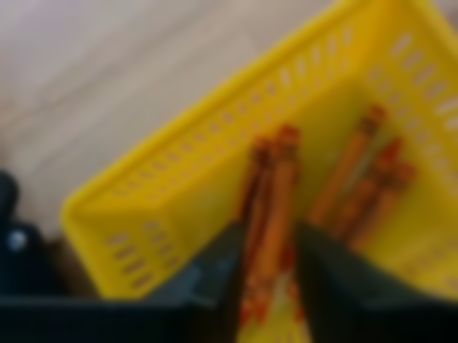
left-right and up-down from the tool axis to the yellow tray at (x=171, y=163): 4 centimetres to the left, 2 centimetres up
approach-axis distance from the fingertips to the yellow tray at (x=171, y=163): 3 centimetres
